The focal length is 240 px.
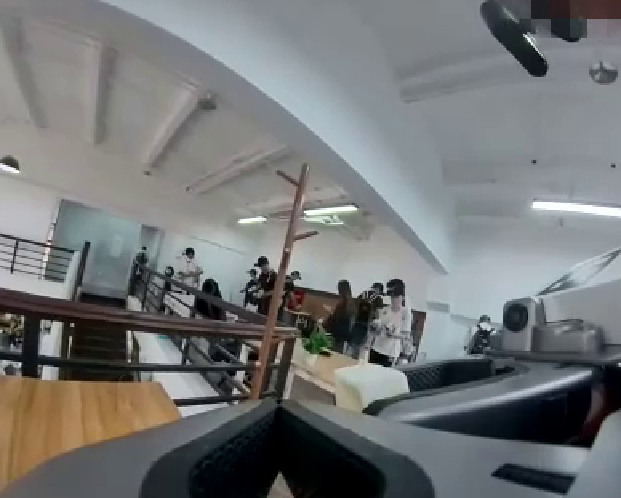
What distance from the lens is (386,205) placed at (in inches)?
77.03

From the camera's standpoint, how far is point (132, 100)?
286.1 cm

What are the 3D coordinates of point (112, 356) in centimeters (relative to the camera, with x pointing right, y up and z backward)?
(-325.5, -171.0, -296.2)

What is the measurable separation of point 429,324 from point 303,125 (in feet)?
11.954

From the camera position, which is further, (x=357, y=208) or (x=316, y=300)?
(x=316, y=300)

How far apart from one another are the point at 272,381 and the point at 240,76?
61.38 inches

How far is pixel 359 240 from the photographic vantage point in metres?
4.853

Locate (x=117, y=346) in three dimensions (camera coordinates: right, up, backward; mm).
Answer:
(-3314, -1620, -3172)

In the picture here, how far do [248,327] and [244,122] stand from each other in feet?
10.050

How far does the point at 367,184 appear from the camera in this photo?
1706mm

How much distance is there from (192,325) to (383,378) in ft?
3.282

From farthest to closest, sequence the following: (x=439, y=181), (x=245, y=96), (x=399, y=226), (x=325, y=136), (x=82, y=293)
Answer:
(x=82, y=293), (x=439, y=181), (x=399, y=226), (x=325, y=136), (x=245, y=96)

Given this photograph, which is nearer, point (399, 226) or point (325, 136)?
point (325, 136)

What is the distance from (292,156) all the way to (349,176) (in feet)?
7.206

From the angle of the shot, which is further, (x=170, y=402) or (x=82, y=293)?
(x=82, y=293)

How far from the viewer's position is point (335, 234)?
5161 mm

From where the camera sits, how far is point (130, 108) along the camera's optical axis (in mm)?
3022

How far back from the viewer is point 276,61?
109.5cm

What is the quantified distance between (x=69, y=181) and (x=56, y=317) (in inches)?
201.30

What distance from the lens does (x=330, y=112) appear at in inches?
55.11

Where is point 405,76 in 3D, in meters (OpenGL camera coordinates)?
(0.896, 1.600, -1.991)

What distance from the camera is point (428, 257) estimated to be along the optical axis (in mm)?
3042

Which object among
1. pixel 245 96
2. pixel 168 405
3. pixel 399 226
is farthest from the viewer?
pixel 399 226
